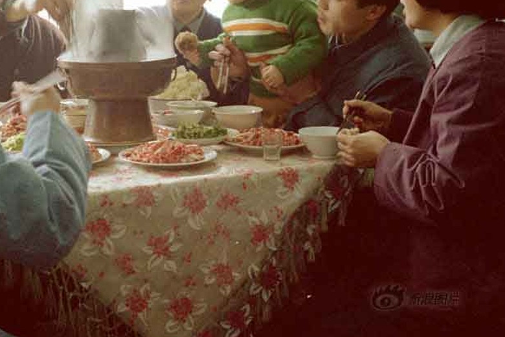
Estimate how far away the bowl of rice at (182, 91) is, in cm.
265.8
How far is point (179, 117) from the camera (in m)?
2.240
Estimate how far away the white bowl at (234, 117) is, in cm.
223.4
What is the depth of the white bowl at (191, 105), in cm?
239.5
